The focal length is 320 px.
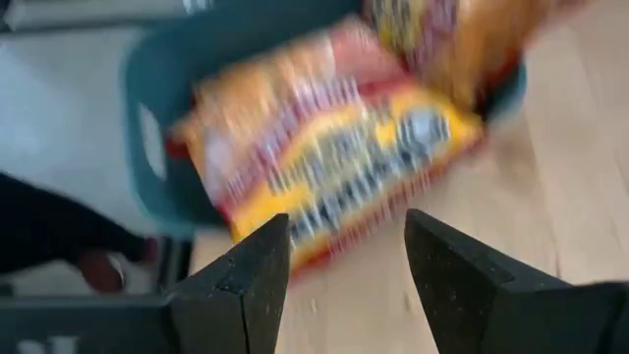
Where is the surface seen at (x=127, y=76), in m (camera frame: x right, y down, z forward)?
(-0.112, -0.061, 0.187)

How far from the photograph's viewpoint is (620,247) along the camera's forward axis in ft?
0.61

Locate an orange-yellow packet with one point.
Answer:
(334, 168)

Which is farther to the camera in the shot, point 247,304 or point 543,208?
point 543,208

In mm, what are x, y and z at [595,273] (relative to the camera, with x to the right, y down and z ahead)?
(163, 56, 182)

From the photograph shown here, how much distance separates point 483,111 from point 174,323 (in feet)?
0.58

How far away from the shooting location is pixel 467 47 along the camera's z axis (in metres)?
0.14

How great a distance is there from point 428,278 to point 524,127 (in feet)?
0.61

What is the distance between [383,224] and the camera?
0.681 feet

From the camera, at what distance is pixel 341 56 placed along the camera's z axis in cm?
18.0

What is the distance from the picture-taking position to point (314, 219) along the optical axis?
0.478 feet

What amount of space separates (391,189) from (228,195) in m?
0.08

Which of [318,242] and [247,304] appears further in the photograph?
[318,242]

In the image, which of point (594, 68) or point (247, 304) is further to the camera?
point (594, 68)

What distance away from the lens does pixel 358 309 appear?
19.2 centimetres

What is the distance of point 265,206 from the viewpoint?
0.15 m

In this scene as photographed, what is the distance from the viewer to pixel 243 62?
0.24m

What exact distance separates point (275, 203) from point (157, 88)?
0.12 meters
